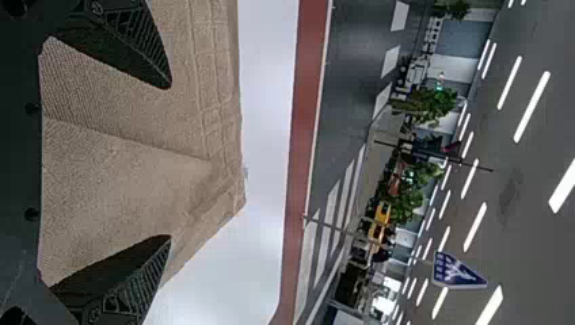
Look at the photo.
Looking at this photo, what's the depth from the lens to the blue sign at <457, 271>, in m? approx. 2.98 m
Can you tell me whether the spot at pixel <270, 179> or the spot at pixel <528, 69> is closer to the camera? the spot at pixel <270, 179>
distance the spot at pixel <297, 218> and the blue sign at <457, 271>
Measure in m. approx. 1.82 m
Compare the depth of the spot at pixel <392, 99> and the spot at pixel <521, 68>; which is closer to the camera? the spot at pixel <521, 68>
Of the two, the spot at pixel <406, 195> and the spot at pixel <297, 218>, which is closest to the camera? the spot at pixel <297, 218>
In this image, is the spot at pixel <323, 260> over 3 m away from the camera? yep
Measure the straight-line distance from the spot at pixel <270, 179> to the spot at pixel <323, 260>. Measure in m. approx. 5.64 m
